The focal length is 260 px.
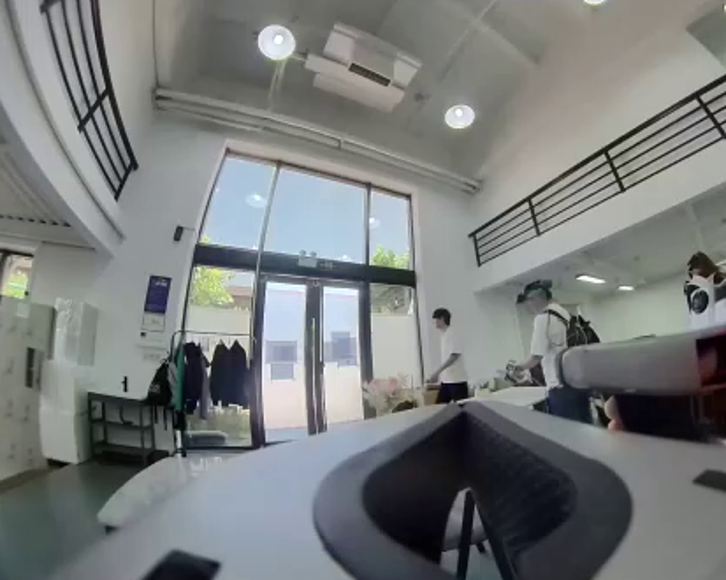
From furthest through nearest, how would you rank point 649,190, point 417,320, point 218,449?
1. point 417,320
2. point 218,449
3. point 649,190

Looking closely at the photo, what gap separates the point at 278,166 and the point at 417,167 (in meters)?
2.622

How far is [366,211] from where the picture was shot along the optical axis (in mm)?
5011

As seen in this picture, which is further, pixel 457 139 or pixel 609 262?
pixel 457 139

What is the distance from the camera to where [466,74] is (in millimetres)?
3717

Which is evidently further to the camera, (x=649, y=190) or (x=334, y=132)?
(x=334, y=132)

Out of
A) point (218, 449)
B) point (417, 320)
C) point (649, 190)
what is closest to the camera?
point (649, 190)

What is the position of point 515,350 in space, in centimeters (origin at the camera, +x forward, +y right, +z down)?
(494.9, 319.2, 134.7)

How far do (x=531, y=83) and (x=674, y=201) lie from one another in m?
3.557

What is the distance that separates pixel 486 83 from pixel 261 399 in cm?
649.5

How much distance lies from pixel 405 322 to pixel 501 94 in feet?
15.801

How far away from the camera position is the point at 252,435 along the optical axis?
138.35 inches

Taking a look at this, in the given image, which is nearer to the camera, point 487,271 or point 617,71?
point 617,71

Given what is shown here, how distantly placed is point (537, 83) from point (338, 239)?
477.4 cm

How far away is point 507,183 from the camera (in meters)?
4.399

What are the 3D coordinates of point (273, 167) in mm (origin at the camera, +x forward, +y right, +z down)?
(4604, -1669, -2135)

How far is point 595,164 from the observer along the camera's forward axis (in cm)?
270.5

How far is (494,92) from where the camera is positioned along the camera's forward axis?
12.863 ft

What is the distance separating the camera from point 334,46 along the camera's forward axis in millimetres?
3129

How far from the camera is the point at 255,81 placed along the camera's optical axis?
409.8 cm

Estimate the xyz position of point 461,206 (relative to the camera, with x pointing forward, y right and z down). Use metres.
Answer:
(5.439, 2.120, -1.882)

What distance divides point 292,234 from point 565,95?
5236 millimetres

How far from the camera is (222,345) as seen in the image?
3.562 m
